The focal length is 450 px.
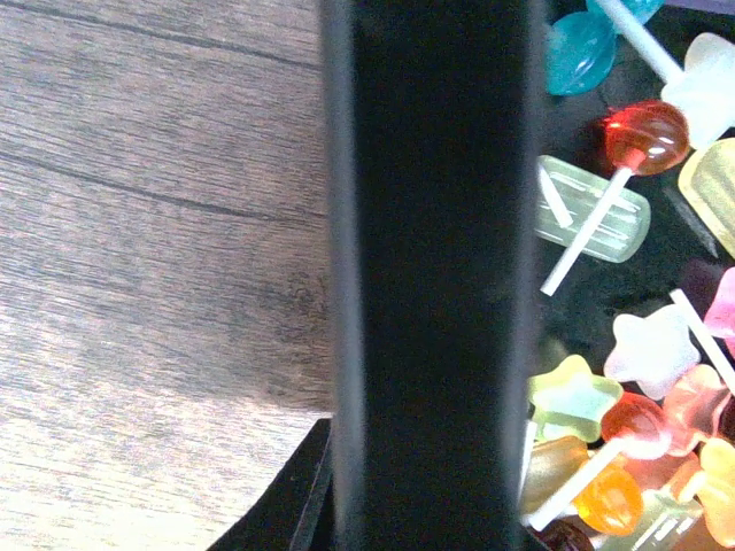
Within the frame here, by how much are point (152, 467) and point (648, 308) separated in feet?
0.399

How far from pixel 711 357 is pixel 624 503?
0.038 metres

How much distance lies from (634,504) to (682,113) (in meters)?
0.081

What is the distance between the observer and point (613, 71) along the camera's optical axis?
0.091 meters

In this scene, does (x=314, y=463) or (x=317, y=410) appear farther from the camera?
(x=317, y=410)

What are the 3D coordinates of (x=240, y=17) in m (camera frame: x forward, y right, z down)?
(0.090, -0.026, -0.053)

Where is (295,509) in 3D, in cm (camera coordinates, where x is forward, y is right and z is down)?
(5.8, -1.0, 3.0)

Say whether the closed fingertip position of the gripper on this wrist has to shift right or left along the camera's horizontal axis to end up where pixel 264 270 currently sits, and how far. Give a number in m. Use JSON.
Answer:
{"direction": "left", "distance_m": 0.024}

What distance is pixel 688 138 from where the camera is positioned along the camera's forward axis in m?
0.089

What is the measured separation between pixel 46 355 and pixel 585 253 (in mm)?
122

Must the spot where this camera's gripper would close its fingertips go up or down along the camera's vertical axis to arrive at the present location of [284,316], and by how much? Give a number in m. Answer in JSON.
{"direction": "up", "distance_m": 0.026}

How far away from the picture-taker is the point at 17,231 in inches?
3.75

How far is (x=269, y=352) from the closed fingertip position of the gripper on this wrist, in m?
0.031

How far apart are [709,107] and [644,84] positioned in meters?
0.013

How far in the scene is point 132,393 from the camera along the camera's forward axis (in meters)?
0.103

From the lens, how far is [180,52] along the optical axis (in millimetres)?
90

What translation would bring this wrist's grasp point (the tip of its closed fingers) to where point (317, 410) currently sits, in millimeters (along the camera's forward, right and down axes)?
(11, -14, -4)

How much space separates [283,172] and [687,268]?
0.092m

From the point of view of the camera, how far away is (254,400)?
0.105 m

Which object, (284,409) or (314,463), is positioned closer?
(314,463)

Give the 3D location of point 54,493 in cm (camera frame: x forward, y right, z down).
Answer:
(10.7, -7.7, 5.1)

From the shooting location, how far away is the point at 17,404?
10.3 cm

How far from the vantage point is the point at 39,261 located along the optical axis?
0.317 ft

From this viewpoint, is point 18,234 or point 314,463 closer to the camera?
point 314,463

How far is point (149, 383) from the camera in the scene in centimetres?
10.3
